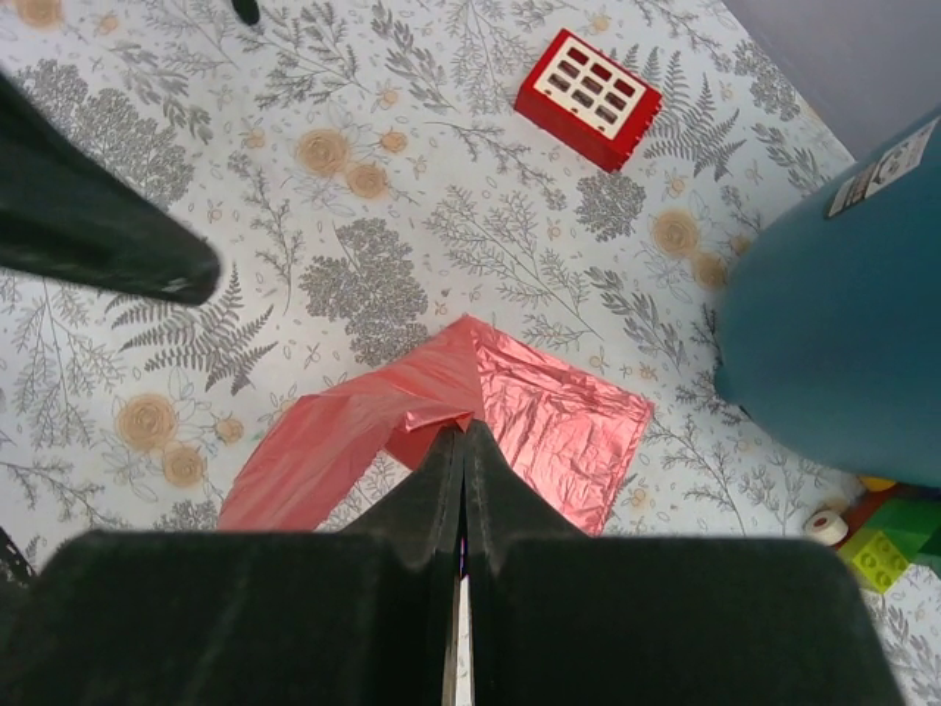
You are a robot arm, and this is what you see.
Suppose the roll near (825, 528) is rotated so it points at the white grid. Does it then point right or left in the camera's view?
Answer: left
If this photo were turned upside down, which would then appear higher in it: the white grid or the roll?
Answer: the roll
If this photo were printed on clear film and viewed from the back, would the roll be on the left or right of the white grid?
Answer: left
